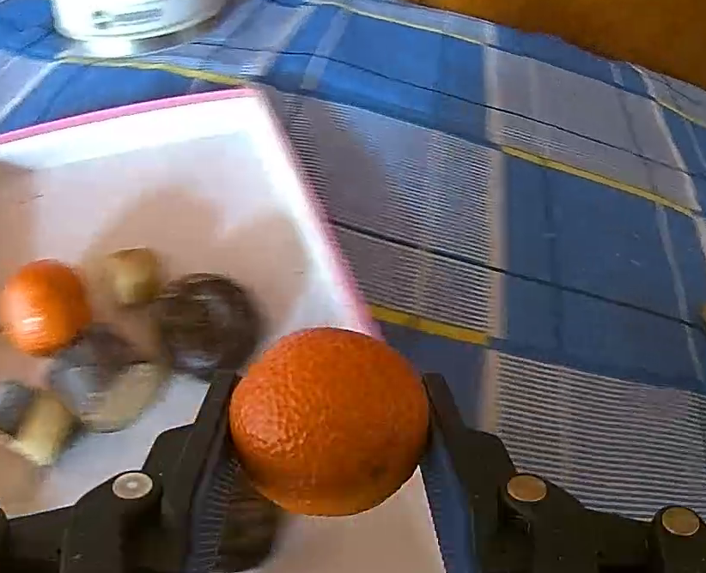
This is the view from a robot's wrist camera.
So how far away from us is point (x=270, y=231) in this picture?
Roughly 262mm.
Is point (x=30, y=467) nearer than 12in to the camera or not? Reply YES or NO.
YES.
